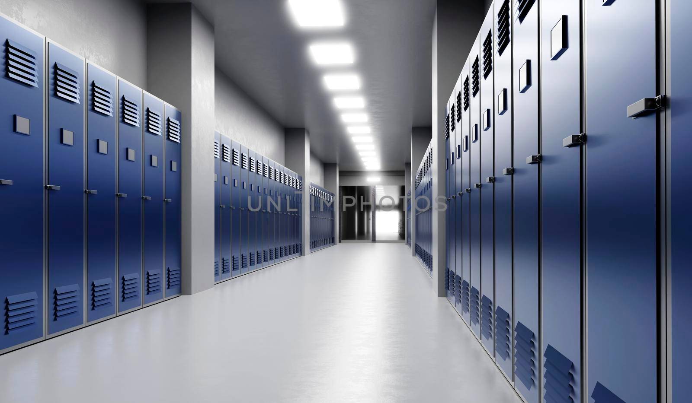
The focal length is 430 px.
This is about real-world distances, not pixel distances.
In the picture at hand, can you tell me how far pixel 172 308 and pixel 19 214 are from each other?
2.19m

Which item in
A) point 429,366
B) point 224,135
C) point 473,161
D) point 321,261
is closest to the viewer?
point 429,366

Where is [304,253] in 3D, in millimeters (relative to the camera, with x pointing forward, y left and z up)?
(14305, 1385, -1741)

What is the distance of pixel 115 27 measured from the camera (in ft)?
18.7

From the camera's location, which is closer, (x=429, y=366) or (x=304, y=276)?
(x=429, y=366)

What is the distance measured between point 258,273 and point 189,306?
375 cm

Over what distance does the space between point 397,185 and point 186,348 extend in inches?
905

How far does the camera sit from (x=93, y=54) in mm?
5293

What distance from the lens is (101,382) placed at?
8.57 feet

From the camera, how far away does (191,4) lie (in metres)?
6.33

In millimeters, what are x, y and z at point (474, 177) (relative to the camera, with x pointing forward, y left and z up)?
(3783, -1138, 215)

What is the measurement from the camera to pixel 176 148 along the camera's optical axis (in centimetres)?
610

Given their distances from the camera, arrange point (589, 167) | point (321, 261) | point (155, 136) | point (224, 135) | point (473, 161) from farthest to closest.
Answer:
point (321, 261)
point (224, 135)
point (155, 136)
point (473, 161)
point (589, 167)

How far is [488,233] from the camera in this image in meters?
3.24

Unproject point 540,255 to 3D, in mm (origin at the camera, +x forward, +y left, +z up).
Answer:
(2117, -965, -271)

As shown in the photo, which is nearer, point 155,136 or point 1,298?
point 1,298

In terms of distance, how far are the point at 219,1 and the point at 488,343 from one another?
19.2 ft

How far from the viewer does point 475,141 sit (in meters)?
3.74

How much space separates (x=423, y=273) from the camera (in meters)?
9.17

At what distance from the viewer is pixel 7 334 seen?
3223 millimetres

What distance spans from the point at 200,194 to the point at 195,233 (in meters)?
0.62

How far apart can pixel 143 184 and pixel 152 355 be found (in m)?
2.65

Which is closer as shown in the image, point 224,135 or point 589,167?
point 589,167
